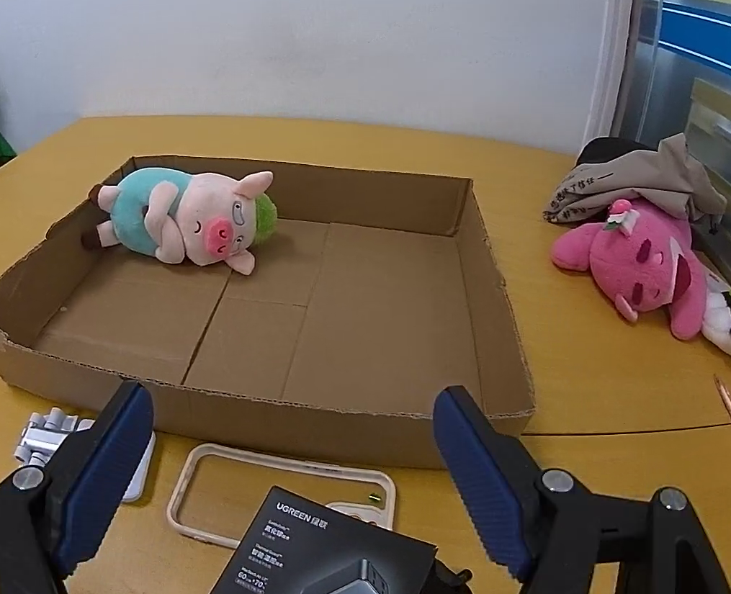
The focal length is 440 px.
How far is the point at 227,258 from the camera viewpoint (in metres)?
0.465

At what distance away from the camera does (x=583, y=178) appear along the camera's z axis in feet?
1.837

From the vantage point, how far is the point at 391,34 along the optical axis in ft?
2.615

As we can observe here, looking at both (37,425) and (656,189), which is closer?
(37,425)

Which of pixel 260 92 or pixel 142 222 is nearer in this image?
pixel 142 222

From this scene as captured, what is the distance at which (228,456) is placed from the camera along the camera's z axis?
0.989 feet

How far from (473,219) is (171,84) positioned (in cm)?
70.8

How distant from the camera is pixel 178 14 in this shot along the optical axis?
700 millimetres

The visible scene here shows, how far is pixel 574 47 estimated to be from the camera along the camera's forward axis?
82.3 centimetres

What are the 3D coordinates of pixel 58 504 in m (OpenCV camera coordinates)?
(-0.055, 0.041, 0.062)

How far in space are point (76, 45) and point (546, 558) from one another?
1074 millimetres

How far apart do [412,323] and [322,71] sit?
0.639m

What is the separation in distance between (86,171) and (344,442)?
666mm

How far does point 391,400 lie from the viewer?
372 millimetres

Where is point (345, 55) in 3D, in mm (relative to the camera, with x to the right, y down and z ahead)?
(-27, -495, 817)

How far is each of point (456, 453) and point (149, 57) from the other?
0.960 meters

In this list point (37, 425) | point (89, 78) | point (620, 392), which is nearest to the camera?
point (37, 425)

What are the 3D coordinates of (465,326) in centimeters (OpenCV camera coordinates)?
(10.4, 3.1, 45.1)

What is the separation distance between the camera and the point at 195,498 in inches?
10.76

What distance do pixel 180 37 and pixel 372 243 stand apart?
0.626 m

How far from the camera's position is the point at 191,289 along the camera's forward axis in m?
0.445

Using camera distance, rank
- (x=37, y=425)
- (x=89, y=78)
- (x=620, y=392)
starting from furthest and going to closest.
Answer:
(x=89, y=78) → (x=620, y=392) → (x=37, y=425)
